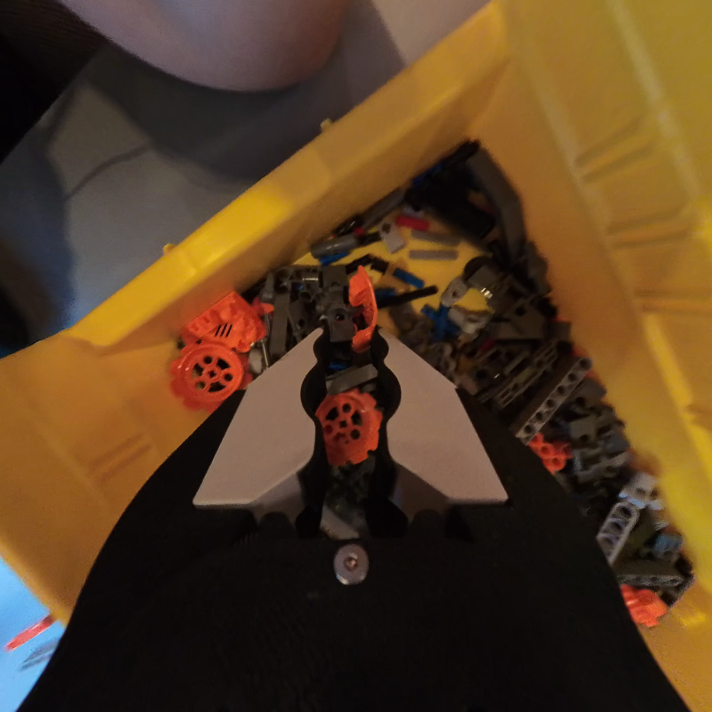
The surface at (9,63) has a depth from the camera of 19 cm.
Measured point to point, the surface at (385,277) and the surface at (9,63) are 28 cm apart.
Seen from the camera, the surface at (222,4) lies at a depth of 8 cm.
